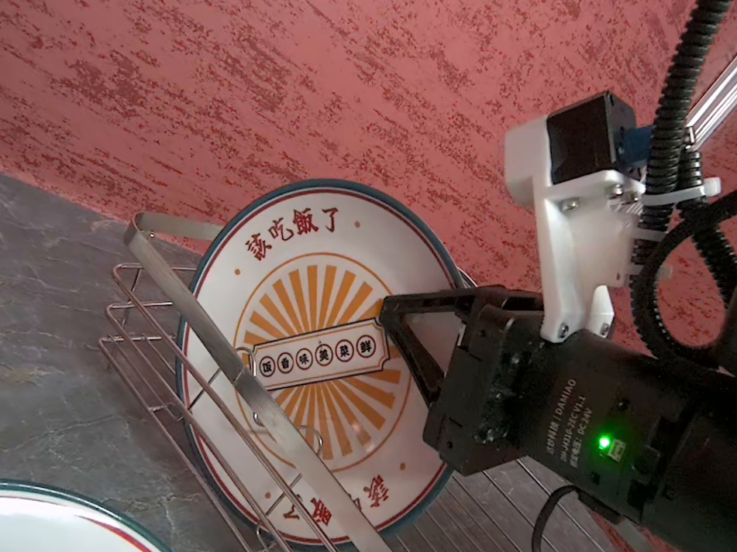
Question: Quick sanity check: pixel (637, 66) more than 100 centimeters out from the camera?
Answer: no

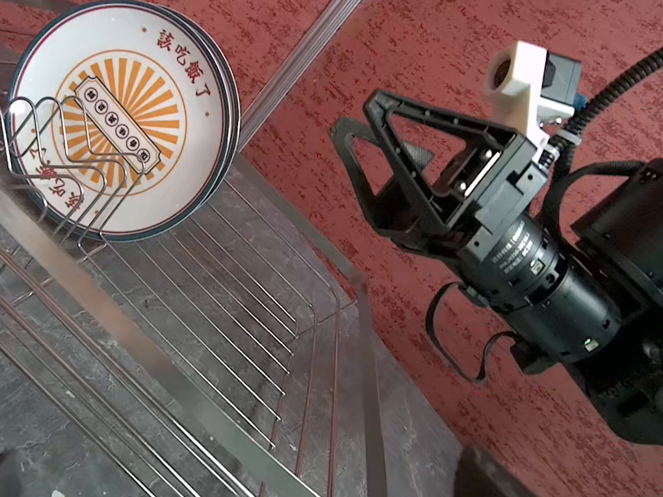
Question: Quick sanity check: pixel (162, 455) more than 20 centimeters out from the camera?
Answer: yes

